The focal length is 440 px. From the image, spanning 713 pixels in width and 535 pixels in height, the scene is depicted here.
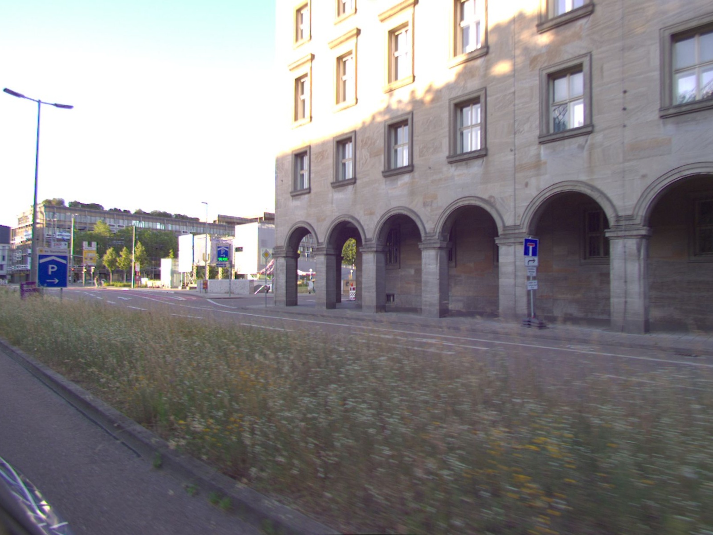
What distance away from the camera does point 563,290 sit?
17.9 metres

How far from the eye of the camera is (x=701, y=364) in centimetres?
911

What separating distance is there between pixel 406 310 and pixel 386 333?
883 centimetres

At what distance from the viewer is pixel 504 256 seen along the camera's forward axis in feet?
65.0

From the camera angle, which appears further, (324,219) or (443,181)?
(324,219)

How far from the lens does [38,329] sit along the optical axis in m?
8.86

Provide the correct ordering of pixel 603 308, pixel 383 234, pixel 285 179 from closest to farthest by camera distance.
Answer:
pixel 603 308 → pixel 383 234 → pixel 285 179

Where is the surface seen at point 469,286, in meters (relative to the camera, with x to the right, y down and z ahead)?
(5.41, 0.86, 21.10)

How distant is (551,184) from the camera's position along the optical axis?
1495 centimetres

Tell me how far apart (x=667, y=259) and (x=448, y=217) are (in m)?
7.95

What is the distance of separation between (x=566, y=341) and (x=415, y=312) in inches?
383

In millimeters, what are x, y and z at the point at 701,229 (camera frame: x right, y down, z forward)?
(11959, -1263, 14895)

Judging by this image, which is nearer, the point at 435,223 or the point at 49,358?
the point at 49,358

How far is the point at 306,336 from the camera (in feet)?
43.6

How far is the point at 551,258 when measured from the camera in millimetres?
18273

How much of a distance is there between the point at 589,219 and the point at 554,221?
1.35 m

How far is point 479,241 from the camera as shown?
68.0 ft

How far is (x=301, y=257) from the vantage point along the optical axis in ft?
89.5

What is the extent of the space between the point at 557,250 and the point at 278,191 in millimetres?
15992

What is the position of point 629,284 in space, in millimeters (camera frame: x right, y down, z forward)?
(8303, 492, 13144)

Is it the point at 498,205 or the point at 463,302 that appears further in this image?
the point at 463,302

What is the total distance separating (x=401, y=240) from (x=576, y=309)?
32.0 feet

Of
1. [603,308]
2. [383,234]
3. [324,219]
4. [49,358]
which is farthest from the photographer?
[324,219]
